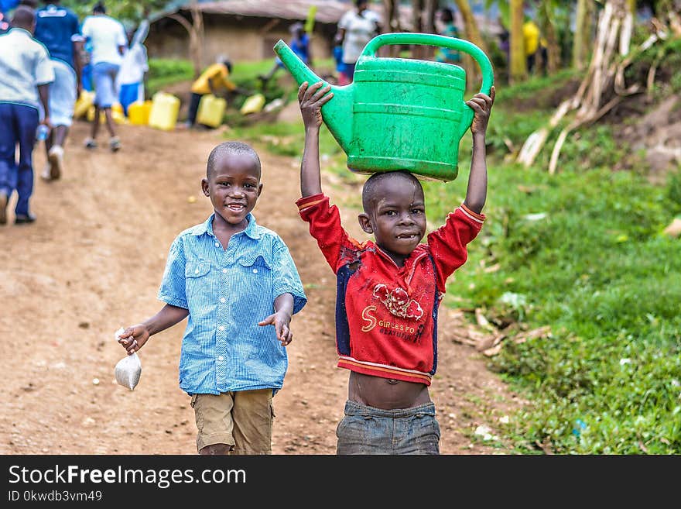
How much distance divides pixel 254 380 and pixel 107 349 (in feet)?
7.84

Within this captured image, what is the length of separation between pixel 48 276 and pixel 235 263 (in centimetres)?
347

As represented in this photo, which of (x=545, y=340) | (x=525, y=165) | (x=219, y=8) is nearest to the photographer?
(x=545, y=340)

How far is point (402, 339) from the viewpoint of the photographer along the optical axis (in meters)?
2.64

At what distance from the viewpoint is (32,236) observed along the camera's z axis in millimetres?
6641

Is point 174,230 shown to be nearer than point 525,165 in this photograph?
Yes

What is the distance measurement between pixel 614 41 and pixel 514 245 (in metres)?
3.77

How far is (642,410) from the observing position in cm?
412

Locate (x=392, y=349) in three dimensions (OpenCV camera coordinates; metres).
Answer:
(0.16, 0.29, 2.63)

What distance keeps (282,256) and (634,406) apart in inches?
86.2

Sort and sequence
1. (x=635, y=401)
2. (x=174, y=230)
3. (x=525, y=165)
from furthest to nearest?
(x=525, y=165) → (x=174, y=230) → (x=635, y=401)

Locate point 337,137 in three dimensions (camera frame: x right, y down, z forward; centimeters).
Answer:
(-1, -37, 271)

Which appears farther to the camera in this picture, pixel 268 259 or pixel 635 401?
pixel 635 401

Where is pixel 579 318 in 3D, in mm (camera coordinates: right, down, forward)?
(1460, 388, 5211)

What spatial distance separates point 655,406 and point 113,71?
724 cm

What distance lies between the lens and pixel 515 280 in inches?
235

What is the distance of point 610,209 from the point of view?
685cm

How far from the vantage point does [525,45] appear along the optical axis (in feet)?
43.4

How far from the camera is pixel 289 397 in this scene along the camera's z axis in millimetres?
4449

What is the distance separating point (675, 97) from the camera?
8438 millimetres

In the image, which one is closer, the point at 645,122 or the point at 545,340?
the point at 545,340

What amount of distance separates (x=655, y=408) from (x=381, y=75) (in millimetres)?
2371

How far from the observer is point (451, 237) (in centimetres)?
273
